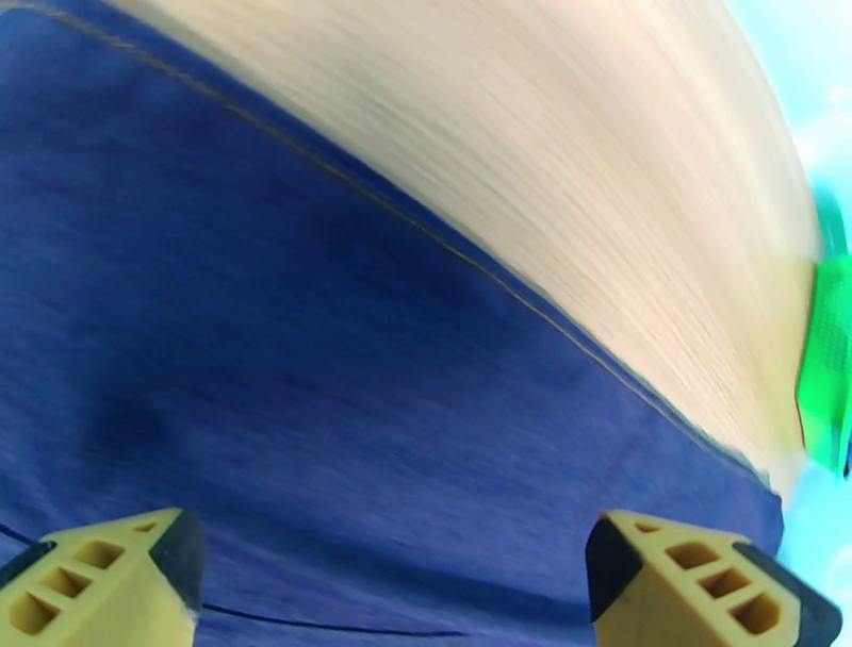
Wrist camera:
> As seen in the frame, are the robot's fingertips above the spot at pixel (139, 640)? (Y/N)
Y
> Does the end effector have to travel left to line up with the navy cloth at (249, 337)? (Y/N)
Y
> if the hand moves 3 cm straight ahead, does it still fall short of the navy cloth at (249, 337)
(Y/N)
Y
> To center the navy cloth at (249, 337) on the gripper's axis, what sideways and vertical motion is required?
left by 4.2 cm, up by 3.0 cm
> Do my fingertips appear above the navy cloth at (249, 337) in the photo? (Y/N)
N
